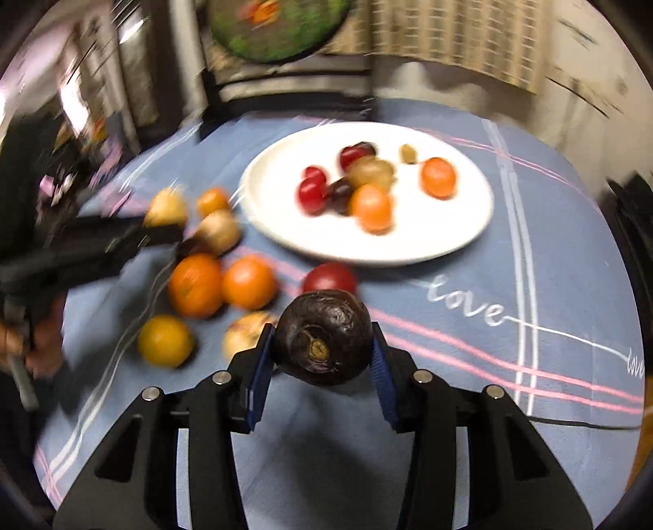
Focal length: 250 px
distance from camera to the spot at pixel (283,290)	7.6 in
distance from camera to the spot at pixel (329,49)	25.9 in
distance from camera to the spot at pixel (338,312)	4.1 in
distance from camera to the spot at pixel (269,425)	5.1 in
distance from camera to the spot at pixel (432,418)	2.1 in
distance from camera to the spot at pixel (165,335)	5.5 in
